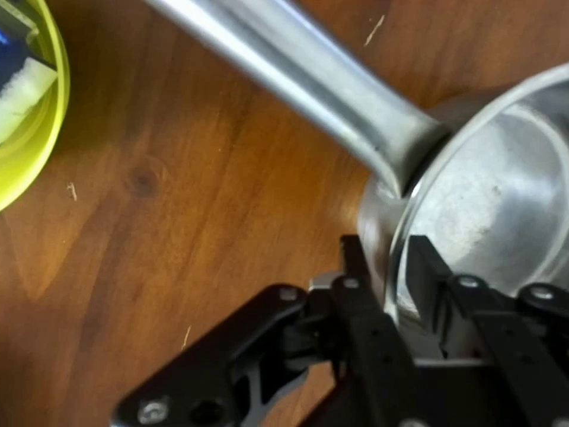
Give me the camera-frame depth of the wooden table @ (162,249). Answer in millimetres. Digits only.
217

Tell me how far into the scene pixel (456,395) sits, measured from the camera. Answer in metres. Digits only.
0.085

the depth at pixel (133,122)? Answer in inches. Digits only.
7.8

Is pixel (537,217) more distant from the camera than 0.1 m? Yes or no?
Yes

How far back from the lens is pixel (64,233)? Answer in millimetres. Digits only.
209

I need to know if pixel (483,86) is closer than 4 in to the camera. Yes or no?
No

